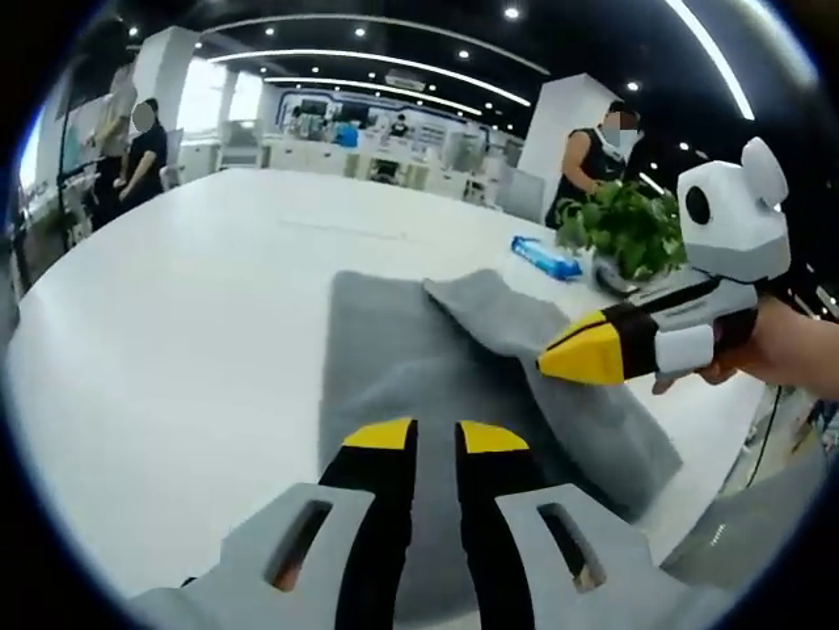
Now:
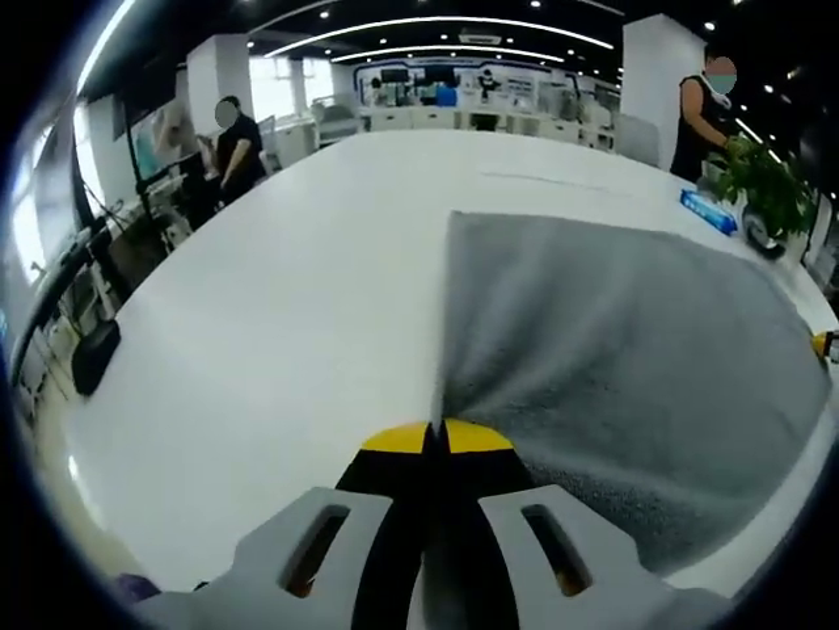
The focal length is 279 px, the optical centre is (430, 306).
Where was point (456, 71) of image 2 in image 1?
[373, 112]
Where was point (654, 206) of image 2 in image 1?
[463, 253]
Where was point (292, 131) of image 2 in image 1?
[201, 149]
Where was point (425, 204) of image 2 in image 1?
[208, 250]
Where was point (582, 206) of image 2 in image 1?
[348, 254]
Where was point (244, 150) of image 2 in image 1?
[149, 162]
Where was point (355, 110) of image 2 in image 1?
[260, 139]
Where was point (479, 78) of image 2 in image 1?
[393, 121]
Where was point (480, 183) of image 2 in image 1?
[270, 231]
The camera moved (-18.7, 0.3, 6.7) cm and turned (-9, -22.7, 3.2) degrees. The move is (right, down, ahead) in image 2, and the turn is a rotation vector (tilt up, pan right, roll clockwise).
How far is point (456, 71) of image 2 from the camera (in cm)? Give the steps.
In image 1: (373, 112)
Lens distortion: too large to triangulate
Estimated depth ≈ 369.5 cm
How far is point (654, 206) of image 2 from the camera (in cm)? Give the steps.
In image 1: (463, 253)
Lens distortion: too large to triangulate
Estimated depth ≈ 39.6 cm
